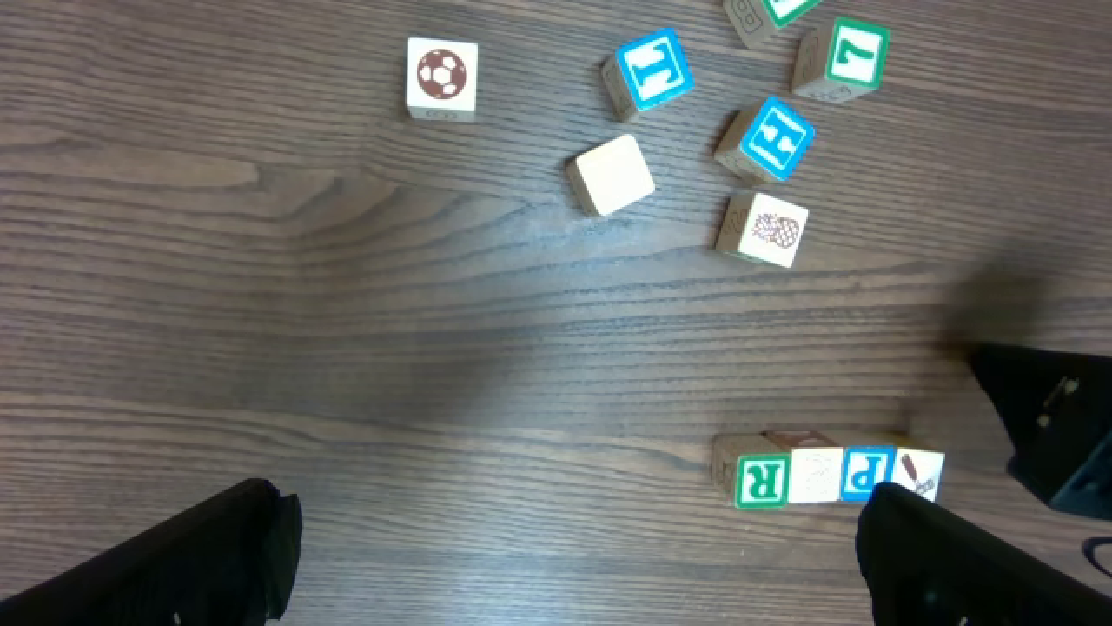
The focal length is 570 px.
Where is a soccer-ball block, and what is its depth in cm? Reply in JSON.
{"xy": [442, 79], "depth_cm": 24.8}
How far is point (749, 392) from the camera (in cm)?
32.3
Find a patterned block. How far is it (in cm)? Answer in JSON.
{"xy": [763, 226], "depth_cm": 27.9}
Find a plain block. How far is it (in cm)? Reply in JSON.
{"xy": [612, 174], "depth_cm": 26.4}
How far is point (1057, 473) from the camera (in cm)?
24.9
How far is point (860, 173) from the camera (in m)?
0.315
